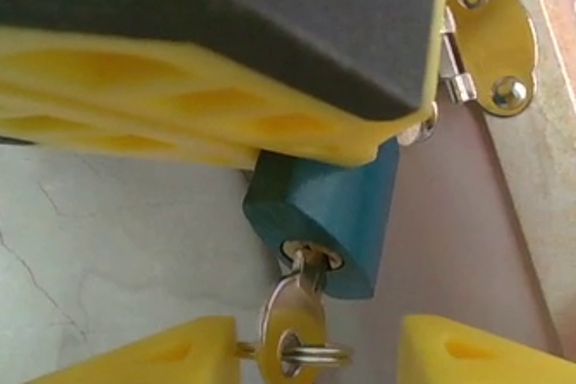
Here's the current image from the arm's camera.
the key at <294, 329> relative offset (hand frame) (cm): 0.3 to the left, 0.7 up and 0.3 back
gripper-frame vertical shift to the padlock at <325, 214> (cm): 2.5 up
range to the padlock at <325, 214> (cm): 8.0
